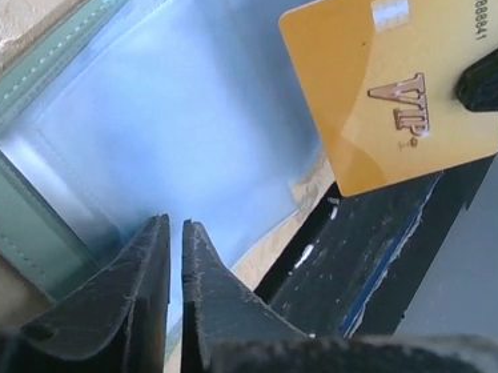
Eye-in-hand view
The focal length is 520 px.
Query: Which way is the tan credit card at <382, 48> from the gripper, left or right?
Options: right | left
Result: right
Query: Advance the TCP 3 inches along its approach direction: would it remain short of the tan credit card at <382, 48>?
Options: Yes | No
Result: No
